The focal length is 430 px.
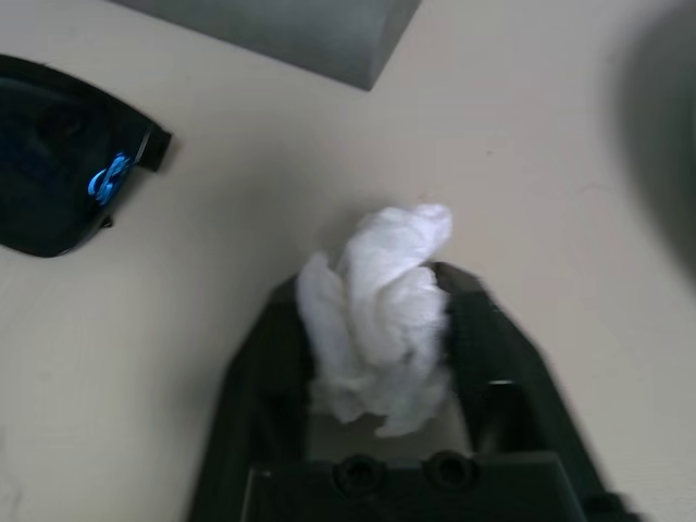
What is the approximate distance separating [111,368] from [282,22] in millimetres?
124

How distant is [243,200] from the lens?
13.5cm

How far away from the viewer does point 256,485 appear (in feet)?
0.197

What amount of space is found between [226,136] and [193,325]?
6.6 centimetres

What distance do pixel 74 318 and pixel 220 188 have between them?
56 mm

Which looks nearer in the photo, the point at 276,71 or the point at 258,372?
the point at 258,372

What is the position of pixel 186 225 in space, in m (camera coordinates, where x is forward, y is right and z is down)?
(0.131, -0.048, -0.011)

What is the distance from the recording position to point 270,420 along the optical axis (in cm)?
7.6

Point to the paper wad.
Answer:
[375, 310]

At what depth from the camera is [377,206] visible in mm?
134

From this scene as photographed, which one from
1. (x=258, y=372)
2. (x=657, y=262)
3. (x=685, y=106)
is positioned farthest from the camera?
(x=685, y=106)

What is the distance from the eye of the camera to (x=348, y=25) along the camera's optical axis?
0.454 ft

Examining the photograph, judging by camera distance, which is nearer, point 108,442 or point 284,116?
point 108,442

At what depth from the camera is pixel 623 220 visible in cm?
13.3

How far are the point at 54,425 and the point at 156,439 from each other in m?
0.027

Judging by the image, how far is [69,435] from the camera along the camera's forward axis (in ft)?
0.351

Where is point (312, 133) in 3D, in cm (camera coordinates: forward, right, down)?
(14.6, -1.0, -4.4)

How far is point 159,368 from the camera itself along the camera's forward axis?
4.48 inches
